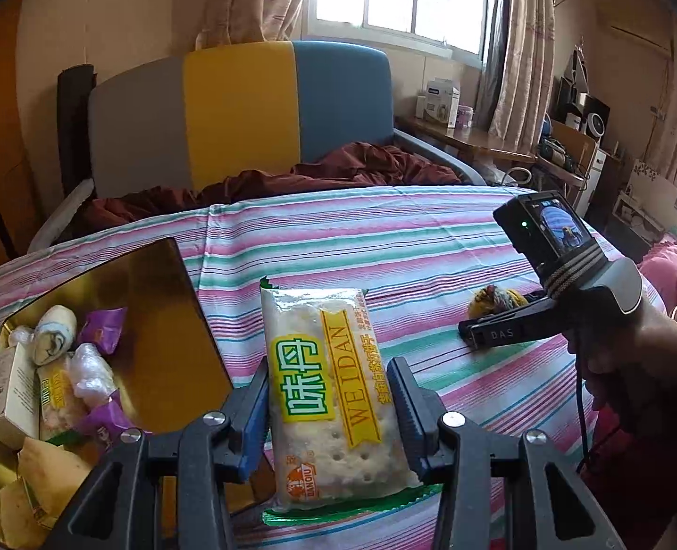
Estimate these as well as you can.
Depth to the gold box at x=169, y=334, please.
(A) 11.1 centimeters (B) 5.1 centimeters (C) 2.3 centimeters (D) 24.3 centimeters
-> D
does the cluttered side desk at x=475, y=138 sit further than 200 centimeters away from the lens
(A) Yes (B) No
-> B
Is the gap between the camera and the maroon blanket at x=349, y=169 smaller than 86 centimeters?
(A) Yes (B) No
-> A
In the actual world, pixel x=224, y=477 is how far from the yellow-and-blue armchair at x=263, y=112?
(A) 53.2 centimeters (B) 98.7 centimeters
-> B
camera to the yellow-and-blue armchair at x=263, y=112 distance pls
(A) 20.7 centimeters (B) 41.3 centimeters (C) 82.4 centimeters (D) 10.4 centimeters
-> C
Measure how far the gold box at x=169, y=334 and the maroon blanket at x=349, y=169 are from each other.
(A) 114.2 centimeters (B) 52.5 centimeters (C) 248.5 centimeters
-> B
If I'm looking through this camera, how far away is pixel x=298, y=472?
(A) 14.5 centimeters (B) 7.5 centimeters
-> B
Length of the straight line joining pixel x=567, y=287 and the cluttered side desk at x=475, y=138?
(A) 119.6 centimeters (B) 249.9 centimeters
-> A
